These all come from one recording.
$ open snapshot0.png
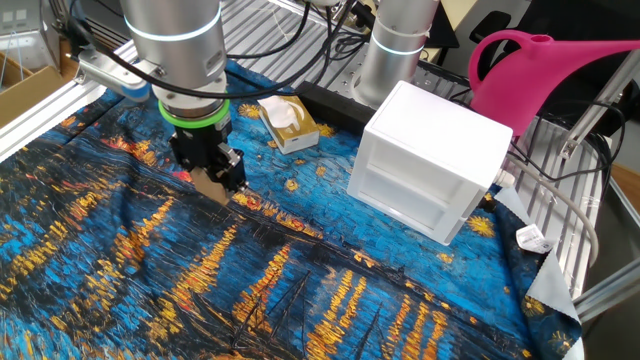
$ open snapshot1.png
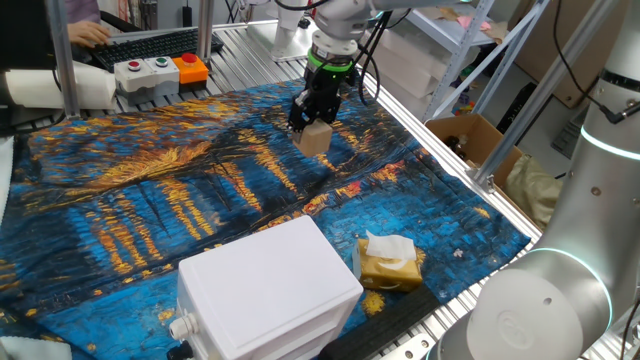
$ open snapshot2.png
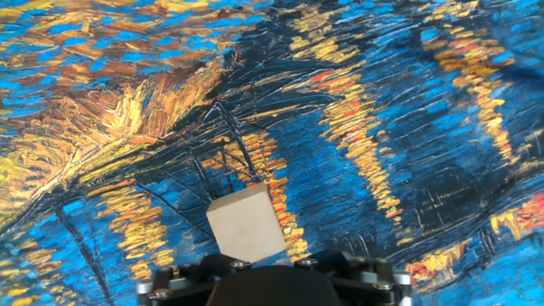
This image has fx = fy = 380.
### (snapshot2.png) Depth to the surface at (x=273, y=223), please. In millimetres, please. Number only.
355

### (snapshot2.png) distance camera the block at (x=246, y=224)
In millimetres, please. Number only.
354

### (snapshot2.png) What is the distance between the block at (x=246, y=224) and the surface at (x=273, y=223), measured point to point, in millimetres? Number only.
24

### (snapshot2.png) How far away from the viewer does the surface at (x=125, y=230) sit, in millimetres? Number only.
408

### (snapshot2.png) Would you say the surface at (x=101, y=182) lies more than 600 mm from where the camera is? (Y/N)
N

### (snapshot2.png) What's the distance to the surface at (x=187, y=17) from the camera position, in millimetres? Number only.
391

